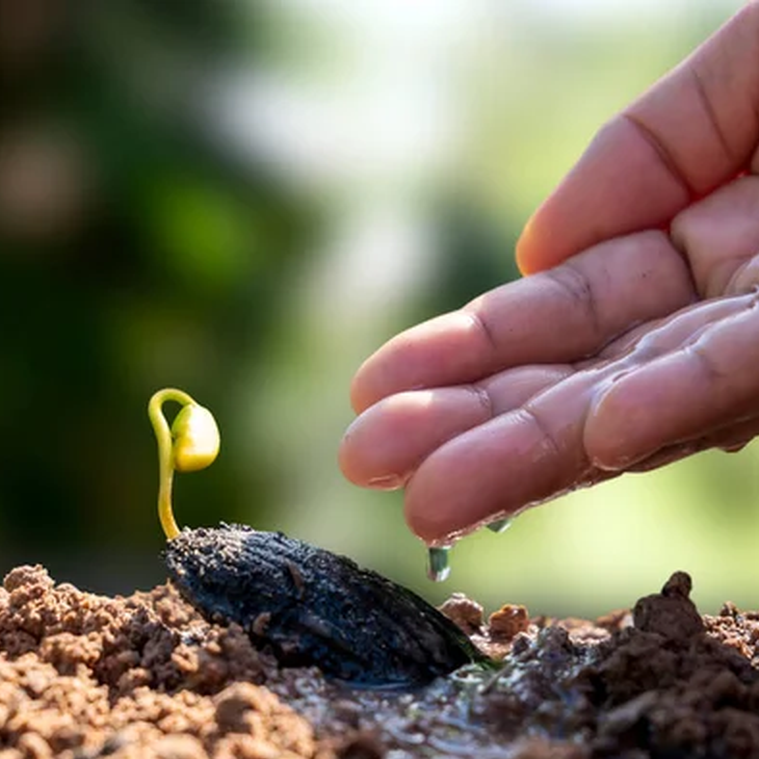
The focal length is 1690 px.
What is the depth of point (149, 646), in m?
0.249
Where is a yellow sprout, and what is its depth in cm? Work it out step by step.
Location: (180, 445)
Opposite edges: (170, 538), (187, 395)
Size in the image = sqrt((187 - 170)**2 + (538 - 395)**2) = 144 px
Actual size ~ 2.5 cm
Distance = focal length * actual size / size in the image = 1690 * 2.5 / 144 = 29.3 cm
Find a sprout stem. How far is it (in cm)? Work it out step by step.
Location: (166, 455)
Opposite edges: (166, 388), (168, 538)
Size in the image = sqrt((168 - 166)**2 + (538 - 388)**2) = 150 px
Actual size ~ 2.6 cm
Distance = focal length * actual size / size in the image = 1690 * 2.6 / 150 = 29.3 cm
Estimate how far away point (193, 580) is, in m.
0.260
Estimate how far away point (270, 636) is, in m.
0.250
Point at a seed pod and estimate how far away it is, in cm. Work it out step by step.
Location: (316, 605)
Opposite edges: (166, 548), (482, 659)
Size in the image = sqrt((482 - 166)**2 + (659 - 548)**2) = 335 px
Actual size ~ 5.1 cm
Distance = focal length * actual size / size in the image = 1690 * 5.1 / 335 = 25.7 cm
